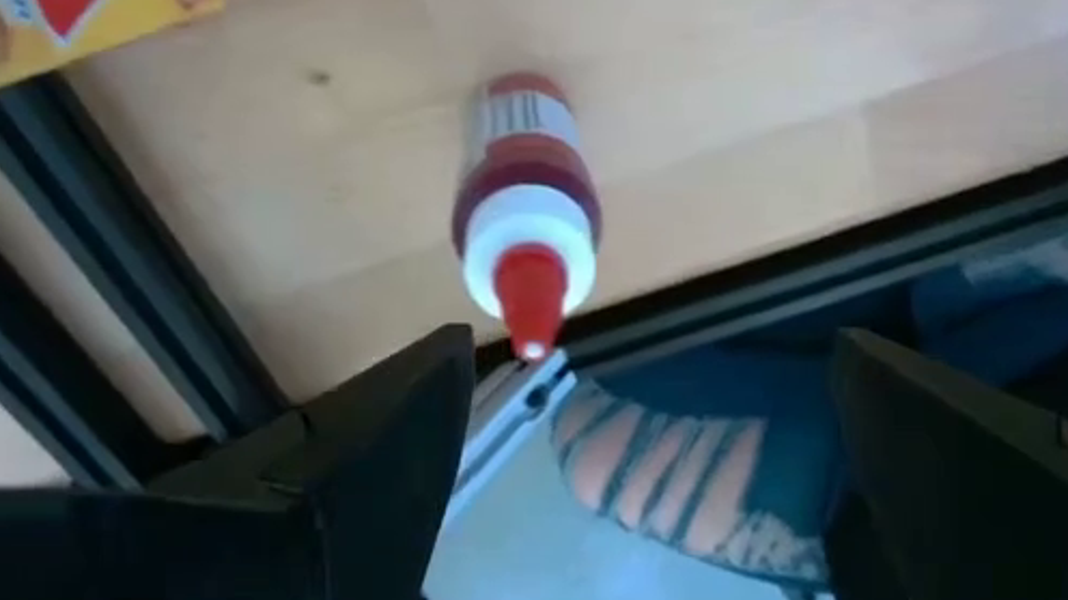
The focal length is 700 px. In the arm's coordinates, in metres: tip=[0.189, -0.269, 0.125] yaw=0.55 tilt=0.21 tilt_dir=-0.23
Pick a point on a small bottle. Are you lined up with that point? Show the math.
Small bottle: at (528, 218)
Spot straight below the gripper: (566, 128)
Error right in the image: about -0.016 m
Error up in the image: about 0.009 m (measured parallel to the ground, though from here the point appears below the landing spot)
Image right, in the arm's axes = (cos(yaw), sin(yaw)) = (cos(0.55), sin(0.55)) = (0.853, 0.523)
Image up, in the arm's axes = (-sin(yaw), cos(yaw)) = (-0.523, 0.853)
Move = error right * image right + error up * image up = -0.016 * (0.853, 0.523) + 0.009 * (-0.523, 0.853) = (-0.018, -0.001) m
Goal = tip + move = (0.189, -0.269) + (-0.018, -0.001) = (0.171, -0.270) m
Length of the move = sqrt((-0.018)^2 + (-0.001)^2) = 0.018 m
Lined up (within 0.02 m)? 0.018 < 0.02, so yes
